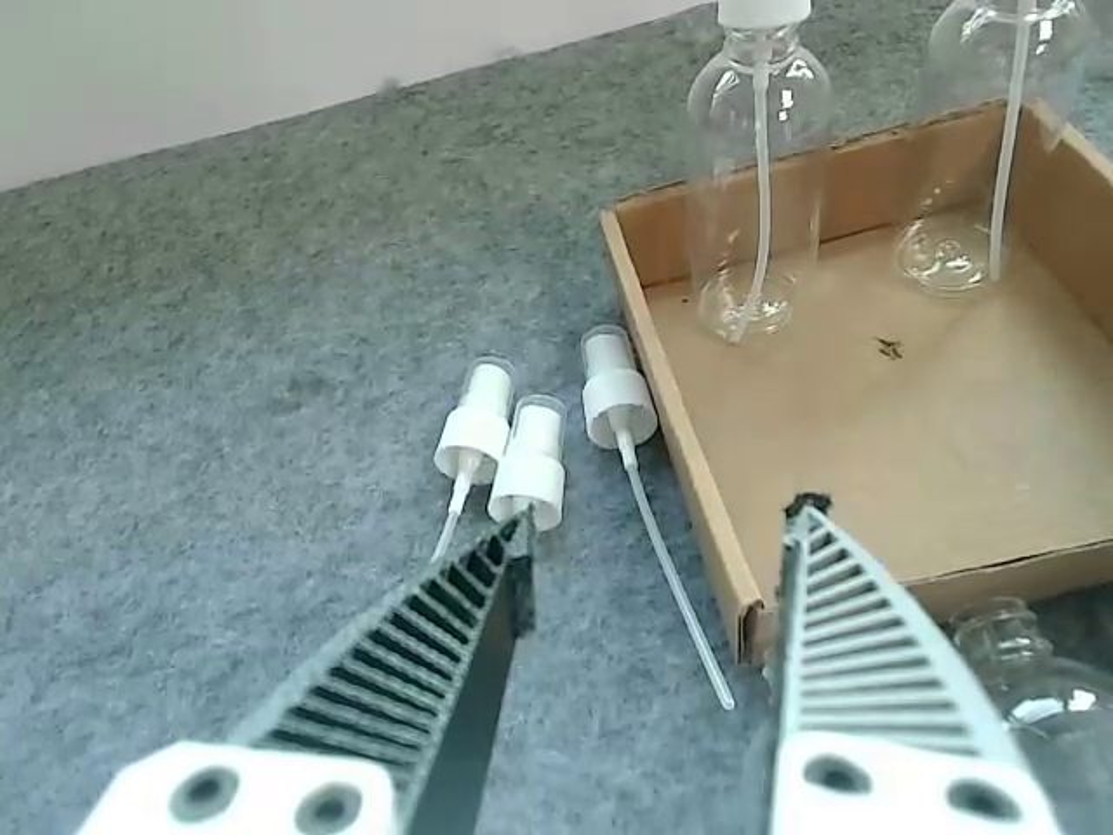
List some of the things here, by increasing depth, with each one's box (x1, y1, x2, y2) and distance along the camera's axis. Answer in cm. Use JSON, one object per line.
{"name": "clear plastic bottle", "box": [951, 598, 1113, 835], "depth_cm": 17.1}
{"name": "white spray pump", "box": [990, 0, 1036, 282], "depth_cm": 21.1}
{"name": "clear plastic bottle", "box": [897, 0, 1094, 294], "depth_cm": 21.4}
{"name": "clear plastic bottle", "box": [687, 0, 833, 343], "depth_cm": 21.4}
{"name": "white spray pump", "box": [487, 393, 565, 532], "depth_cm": 24.0}
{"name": "brown cardboard box", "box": [602, 110, 1113, 658], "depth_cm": 24.0}
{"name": "white spray pump", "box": [581, 325, 736, 710], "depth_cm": 24.8}
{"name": "white spray pump", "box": [431, 357, 513, 560], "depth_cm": 25.2}

